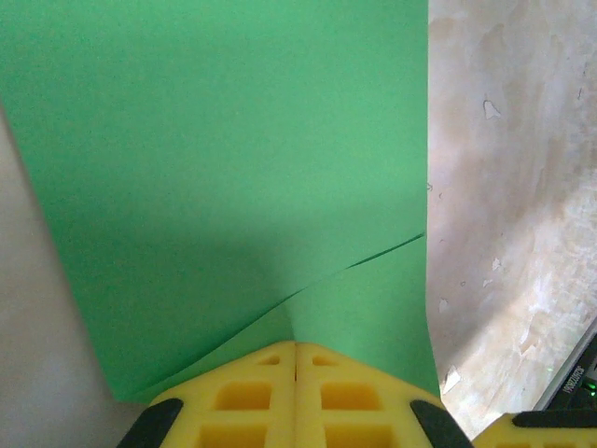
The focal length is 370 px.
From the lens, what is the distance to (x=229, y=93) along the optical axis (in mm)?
71

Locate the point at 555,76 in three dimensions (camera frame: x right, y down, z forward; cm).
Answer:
(13.0, -7.5, 17.9)

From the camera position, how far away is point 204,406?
0.062 m

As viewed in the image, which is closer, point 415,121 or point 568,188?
point 415,121

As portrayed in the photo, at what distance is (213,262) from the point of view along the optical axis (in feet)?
0.248

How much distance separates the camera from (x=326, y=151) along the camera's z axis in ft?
0.294

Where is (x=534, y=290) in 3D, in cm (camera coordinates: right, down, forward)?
(14.7, 3.8, 21.9)

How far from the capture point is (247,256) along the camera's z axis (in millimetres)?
81

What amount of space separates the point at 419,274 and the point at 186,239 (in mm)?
86

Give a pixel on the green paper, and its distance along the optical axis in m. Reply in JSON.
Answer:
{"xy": [234, 140], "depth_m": 0.074}

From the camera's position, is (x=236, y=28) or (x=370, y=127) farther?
(x=370, y=127)

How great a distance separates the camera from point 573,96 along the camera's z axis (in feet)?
0.660

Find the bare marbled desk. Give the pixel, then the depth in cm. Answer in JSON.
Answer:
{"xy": [504, 186], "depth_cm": 16.3}

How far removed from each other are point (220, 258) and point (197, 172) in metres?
0.018

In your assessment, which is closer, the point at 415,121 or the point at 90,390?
the point at 90,390

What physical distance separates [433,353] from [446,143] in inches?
3.11

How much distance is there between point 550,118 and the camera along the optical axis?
0.606ft

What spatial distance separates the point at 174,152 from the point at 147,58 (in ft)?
0.052

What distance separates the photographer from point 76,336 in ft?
0.201
